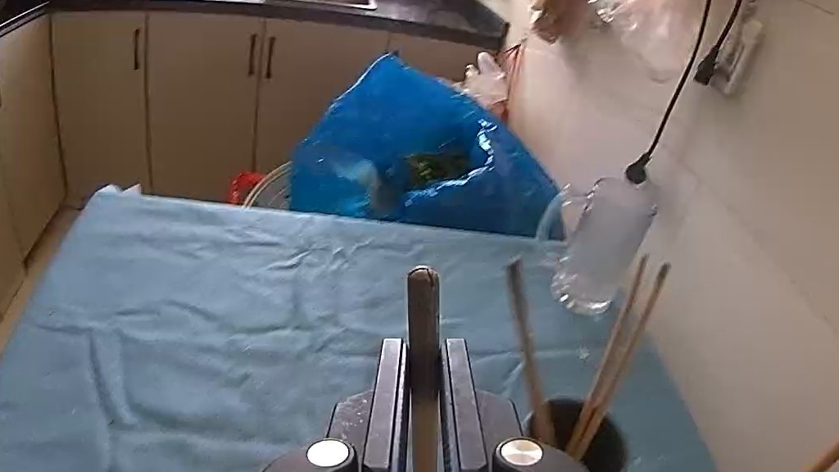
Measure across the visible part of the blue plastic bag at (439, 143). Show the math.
Real span ≈ 38.0 cm
Edge pixels: (313, 129), (530, 154)
Apparent span = √((530 − 313)² + (154 − 129)²) = 218 px
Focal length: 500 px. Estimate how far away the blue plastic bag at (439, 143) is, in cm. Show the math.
Depth = focal length × real span ÷ apparent span = 500 × 38.0 ÷ 218 = 87.2 cm
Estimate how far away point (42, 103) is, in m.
1.217
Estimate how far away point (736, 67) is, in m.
0.567
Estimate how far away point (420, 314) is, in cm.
11.5
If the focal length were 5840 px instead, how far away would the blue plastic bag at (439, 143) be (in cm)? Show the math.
Depth = focal length × real span ÷ apparent span = 5840 × 38.0 ÷ 218 = 1018.0 cm
